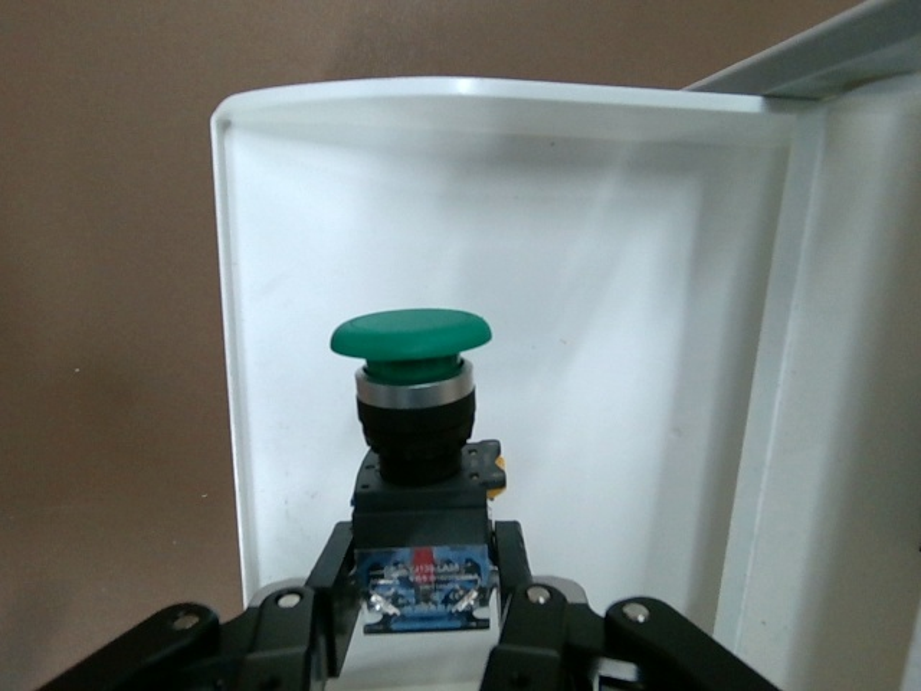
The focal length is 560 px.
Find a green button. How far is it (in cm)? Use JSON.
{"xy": [410, 346], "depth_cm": 12.9}
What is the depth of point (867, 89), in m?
0.151
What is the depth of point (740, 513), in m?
0.209
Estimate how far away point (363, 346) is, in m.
0.131
